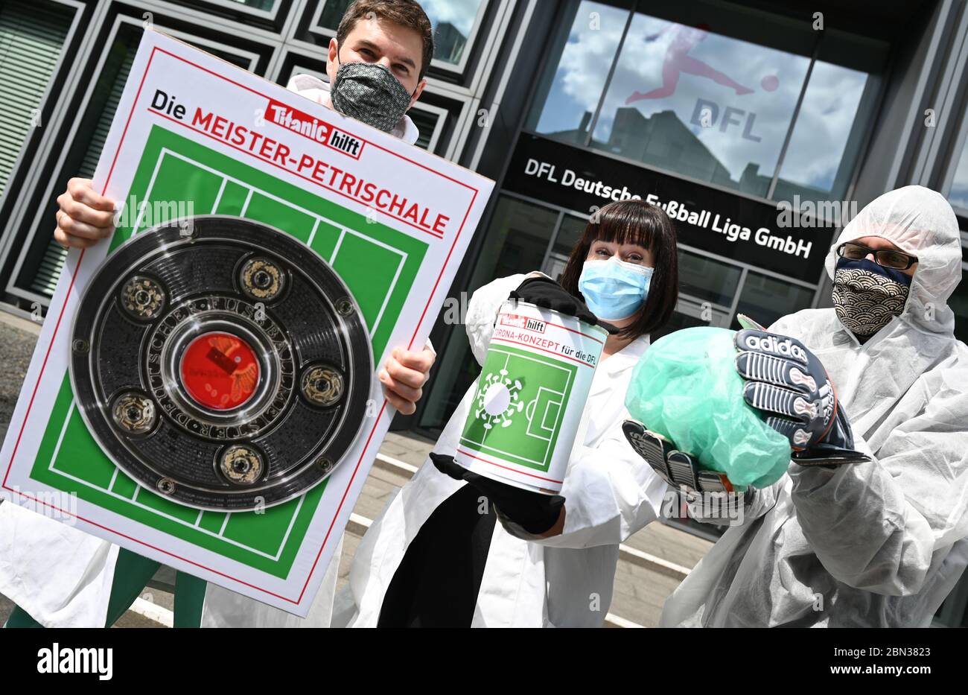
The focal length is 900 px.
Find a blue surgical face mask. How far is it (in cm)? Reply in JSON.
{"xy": [613, 287], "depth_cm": 168.2}
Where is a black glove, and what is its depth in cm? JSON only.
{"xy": [794, 398], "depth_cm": 116.5}
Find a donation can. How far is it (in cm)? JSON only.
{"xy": [529, 396], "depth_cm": 122.2}
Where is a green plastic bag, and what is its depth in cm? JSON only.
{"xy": [707, 407], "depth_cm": 116.1}
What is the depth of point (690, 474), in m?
1.190
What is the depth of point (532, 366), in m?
1.227
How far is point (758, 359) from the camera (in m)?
1.165
